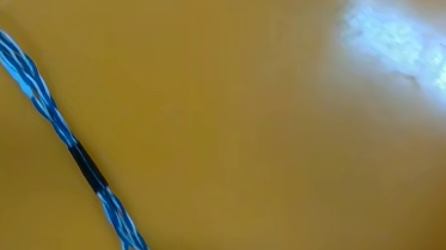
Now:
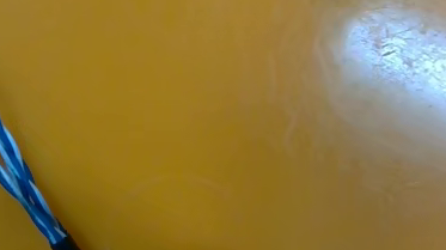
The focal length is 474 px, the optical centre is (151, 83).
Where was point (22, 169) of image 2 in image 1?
[49, 100]
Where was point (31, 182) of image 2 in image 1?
[55, 108]
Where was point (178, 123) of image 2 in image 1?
[147, 70]
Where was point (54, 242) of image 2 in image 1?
[70, 145]
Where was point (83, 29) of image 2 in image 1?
[86, 12]
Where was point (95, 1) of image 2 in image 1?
out of view
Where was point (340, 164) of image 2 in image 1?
[252, 96]
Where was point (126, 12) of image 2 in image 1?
[113, 1]
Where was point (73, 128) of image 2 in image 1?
[81, 74]
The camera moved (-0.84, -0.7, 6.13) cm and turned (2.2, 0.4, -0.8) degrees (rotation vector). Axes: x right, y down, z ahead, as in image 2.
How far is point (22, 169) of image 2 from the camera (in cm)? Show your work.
Match in image 1: (49, 100)
Lens distortion: small
Without the rotation = (49, 100) rotated by (-2.2, -0.4, 0.8) degrees = (45, 117)
Parallax in y = 117 − 169 = -52 px
Pixels from centre = 117 − 83 = 34 px
Depth = (focal length × move down − pixels from centre × move ahead) / parallax = (474 × (-0.7) − 34 × 6.13) / (-52) = (-331.8 − 208.42) / (-52) = -540.22 / (-52) = 10.4 cm
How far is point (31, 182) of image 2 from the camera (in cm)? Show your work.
Match in image 1: (55, 108)
Lens distortion: small
Without the rotation = (55, 108) rotated by (-2.2, -0.4, 0.8) degrees = (51, 125)
Parallax in y = 125 − 182 = -57 px
Pixels from centre = 125 − 83 = 42 px
Depth = (focal length × move down − pixels from centre × move ahead) / parallax = (474 × (-0.7) − 42 × 6.13) / (-57) = (-331.8 − 257.46) / (-57) = -589.26 / (-57) = 10.3 cm
